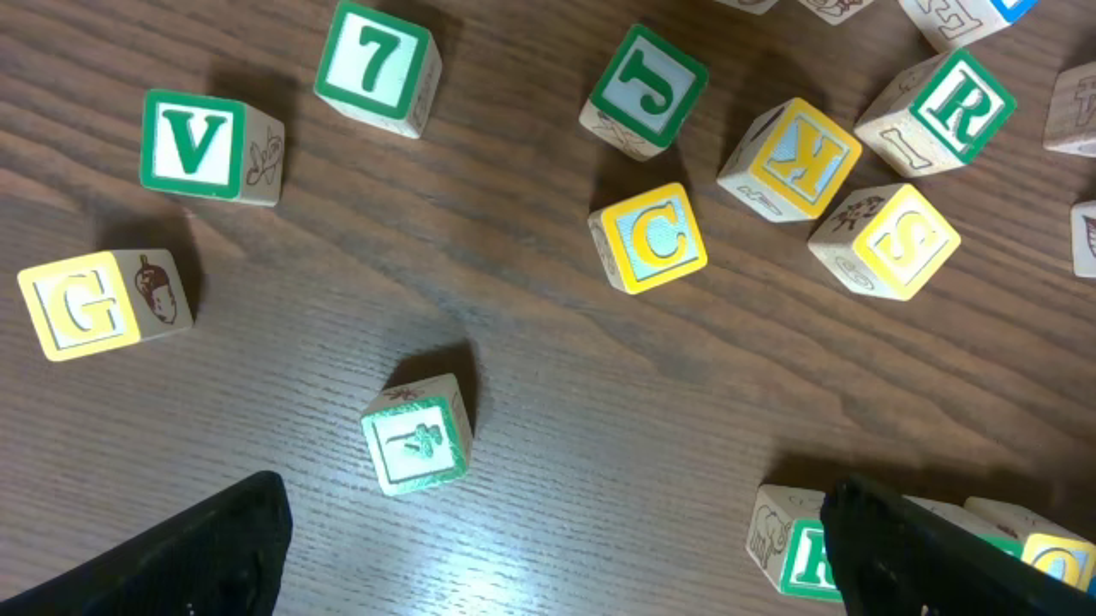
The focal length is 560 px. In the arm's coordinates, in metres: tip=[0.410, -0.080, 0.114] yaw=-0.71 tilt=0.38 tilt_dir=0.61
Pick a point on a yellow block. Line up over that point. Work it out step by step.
Yellow block: at (74, 288)
Spot straight below the gripper: (517, 367)
Gap right in the image: about -0.140 m
Gap up in the image: about 0.033 m
Image right, in the arm's axes = (cos(yaw), sin(yaw)) = (cos(-0.71), sin(-0.71)) = (0.758, -0.652)
Image up, in the arm's axes = (-sin(yaw), cos(yaw)) = (0.652, 0.758)
Move = gap right * image right + gap up * image up = -0.140 * (0.758, -0.652) + 0.033 * (0.652, 0.758) = (-0.085, 0.116) m
Goal = tip + move = (0.410, -0.080) + (-0.085, 0.116) = (0.325, 0.036) m
Distance to move = sqrt((-0.085)^2 + 0.116^2) = 0.144 m
Lined up already (within 0.02 m)? 0.144 >= 0.02, so no
